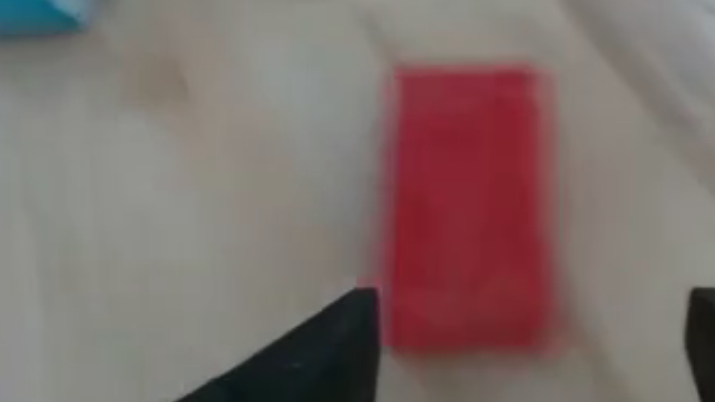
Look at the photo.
Is the flat red block @ (465, 204) out past 3 inches from the camera? Reply YES or NO.

YES

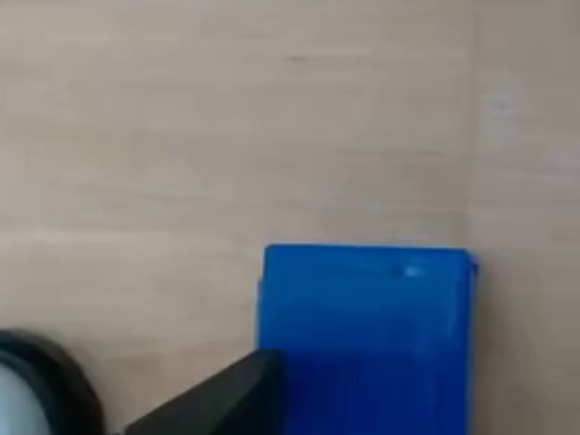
Is the blue block @ (364, 427) out past 5.9 inches from the camera? Reply YES or NO.

NO

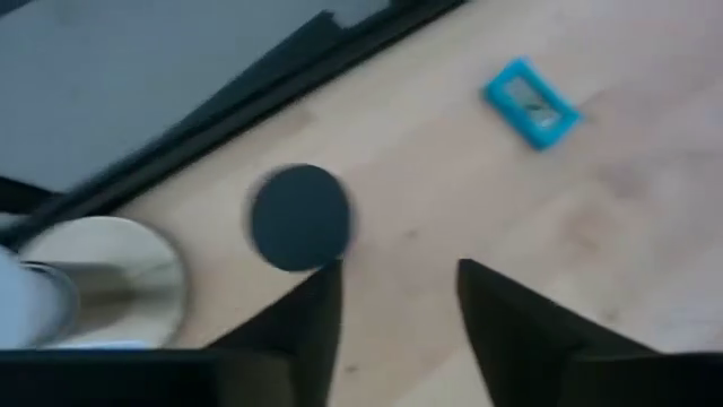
Is pixel (277, 146) out past 20 inches from the camera? Reply YES or NO.

NO

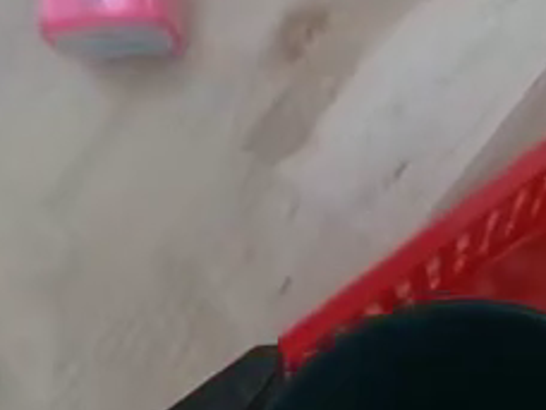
Is pixel (267, 209) out past 16 inches from the camera? Reply YES or NO.

NO

